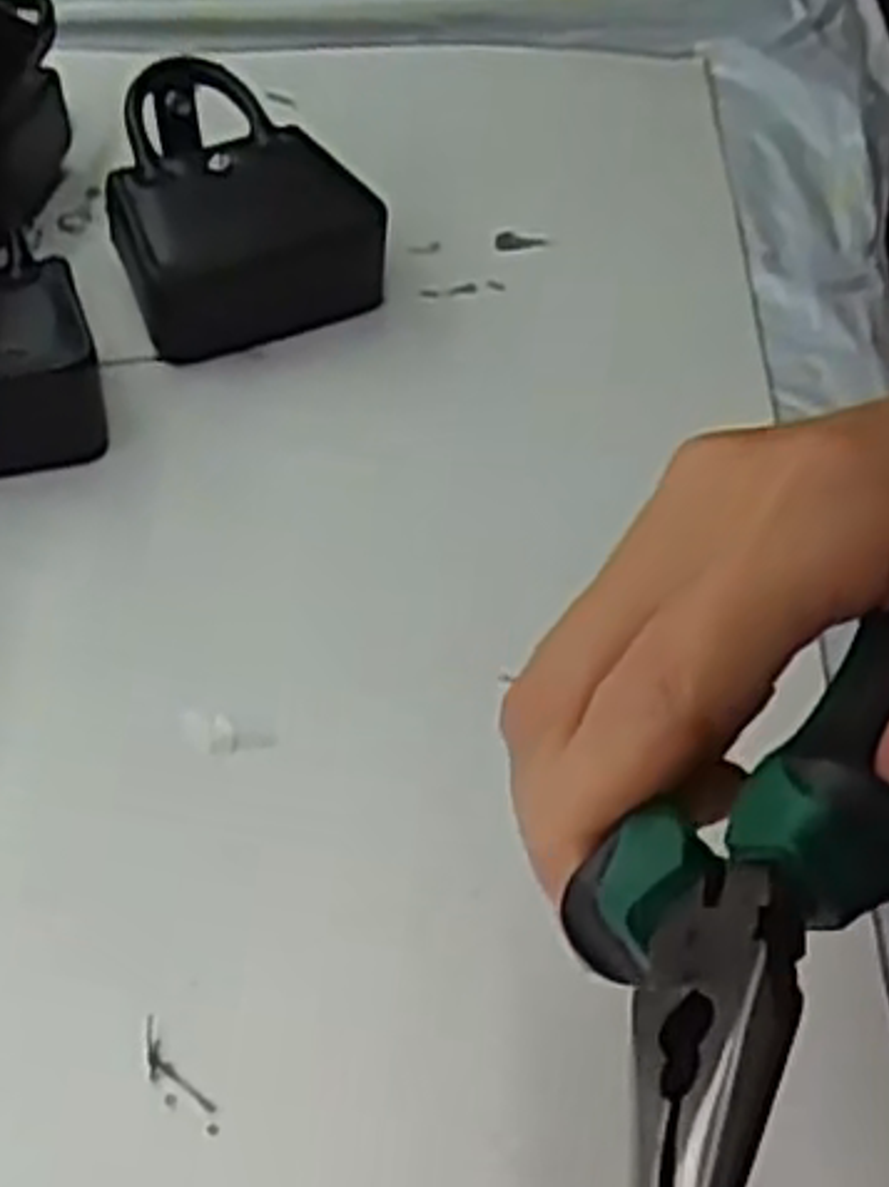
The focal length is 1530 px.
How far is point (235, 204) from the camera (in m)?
0.464
